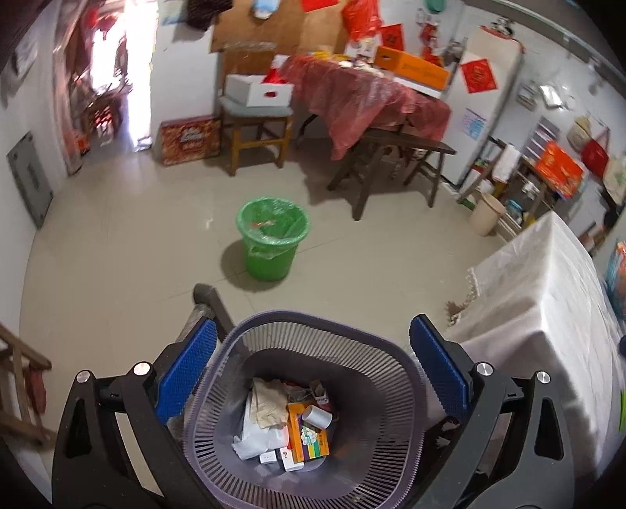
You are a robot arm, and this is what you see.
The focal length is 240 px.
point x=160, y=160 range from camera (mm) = 1392
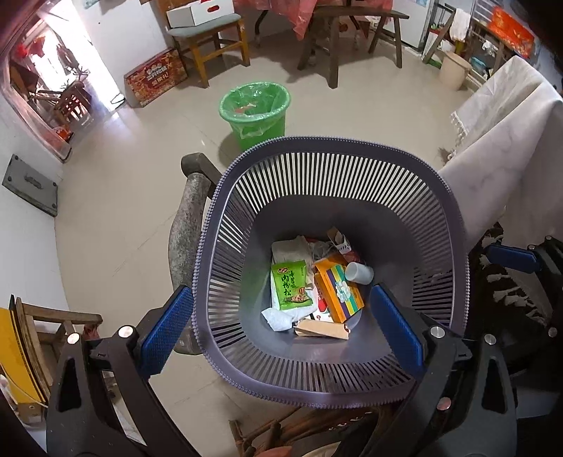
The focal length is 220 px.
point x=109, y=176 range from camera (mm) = 954
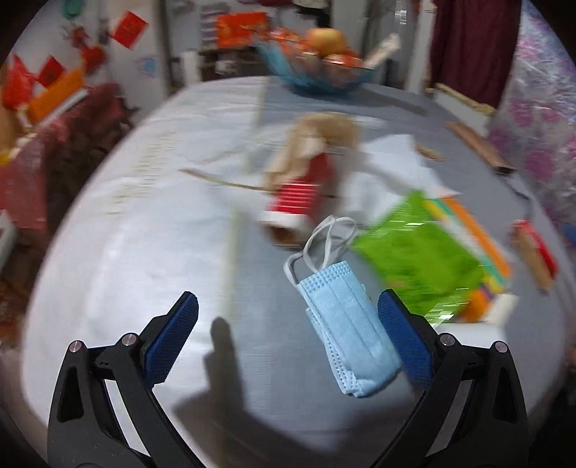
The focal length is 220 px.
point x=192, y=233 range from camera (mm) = 166
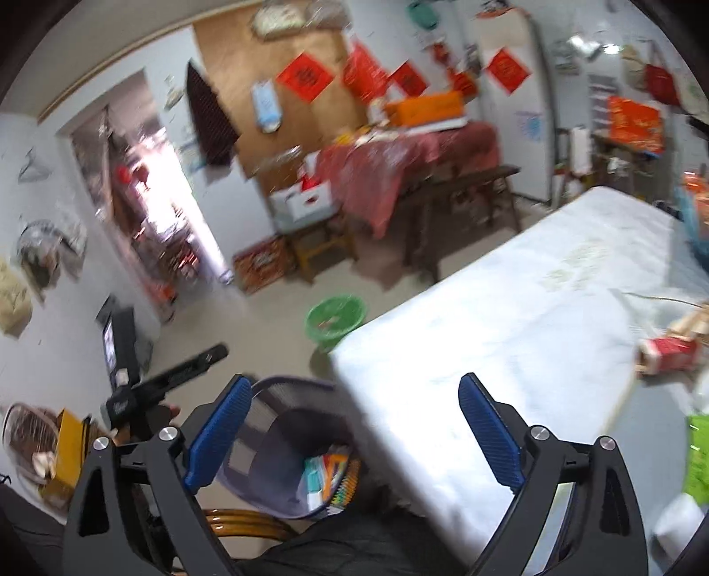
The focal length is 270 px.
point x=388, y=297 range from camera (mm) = 1476
